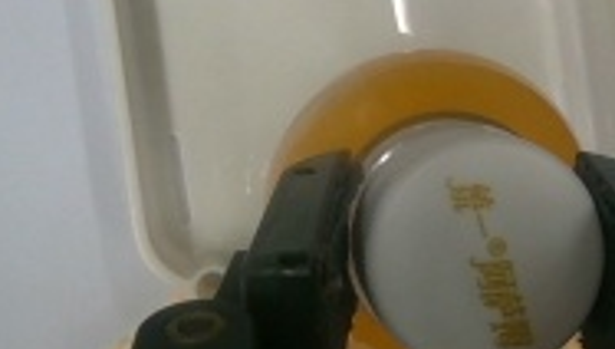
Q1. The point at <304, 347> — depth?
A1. That's 8 centimeters.

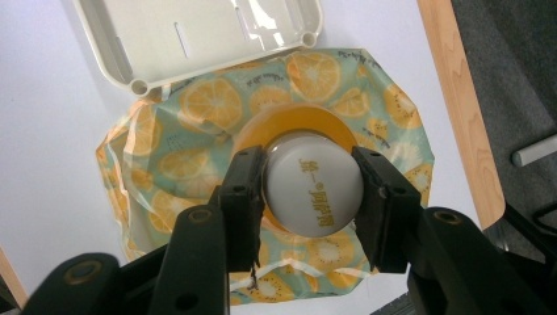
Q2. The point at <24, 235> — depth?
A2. That's 26 centimeters.

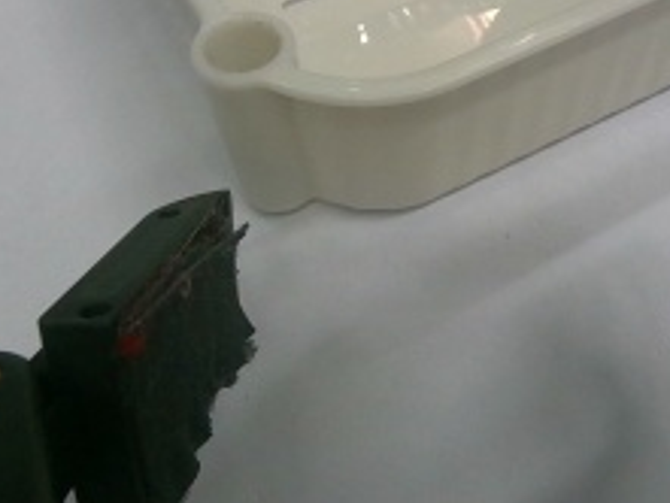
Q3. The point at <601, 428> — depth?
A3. That's 11 centimeters.

